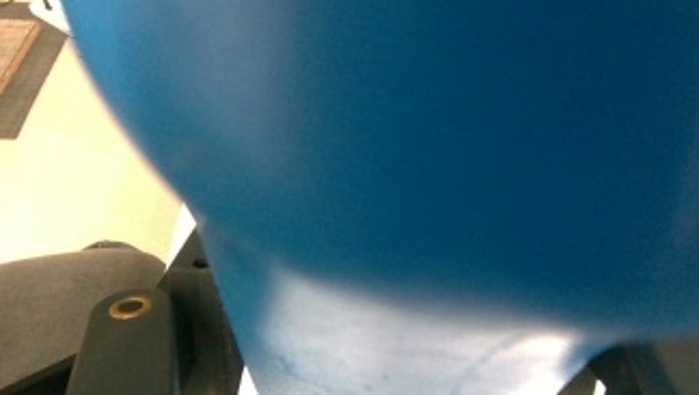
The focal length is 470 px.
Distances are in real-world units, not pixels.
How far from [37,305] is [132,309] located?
1.211 feet

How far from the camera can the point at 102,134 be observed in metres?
1.21

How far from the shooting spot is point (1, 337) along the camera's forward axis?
1.115 ft

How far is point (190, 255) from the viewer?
82 millimetres

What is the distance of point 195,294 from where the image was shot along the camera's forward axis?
78 millimetres

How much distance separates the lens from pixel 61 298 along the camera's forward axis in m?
0.38

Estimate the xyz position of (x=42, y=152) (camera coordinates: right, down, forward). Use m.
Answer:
(-0.780, -0.115, 1.143)

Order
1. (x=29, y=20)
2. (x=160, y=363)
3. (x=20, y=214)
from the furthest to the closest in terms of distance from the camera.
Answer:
(x=29, y=20) > (x=20, y=214) > (x=160, y=363)

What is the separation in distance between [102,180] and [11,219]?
0.21m

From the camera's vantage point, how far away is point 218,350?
0.08 metres

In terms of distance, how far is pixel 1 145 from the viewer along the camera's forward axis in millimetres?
1142

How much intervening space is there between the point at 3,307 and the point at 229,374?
37.4 cm

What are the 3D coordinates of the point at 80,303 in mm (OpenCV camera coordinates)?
(-225, 88, 379)

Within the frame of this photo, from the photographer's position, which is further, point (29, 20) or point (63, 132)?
point (29, 20)

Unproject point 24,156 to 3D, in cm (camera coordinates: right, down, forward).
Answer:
(-81.6, -10.3, 113.0)

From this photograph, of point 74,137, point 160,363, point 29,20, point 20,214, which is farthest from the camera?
point 29,20

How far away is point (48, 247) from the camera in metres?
0.99

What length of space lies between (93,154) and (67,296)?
0.91m

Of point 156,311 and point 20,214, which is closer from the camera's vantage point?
point 156,311

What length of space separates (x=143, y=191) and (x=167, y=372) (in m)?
1.15

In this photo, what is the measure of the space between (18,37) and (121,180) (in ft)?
2.29

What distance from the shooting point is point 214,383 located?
0.08 m

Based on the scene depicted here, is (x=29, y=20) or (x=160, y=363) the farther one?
(x=29, y=20)
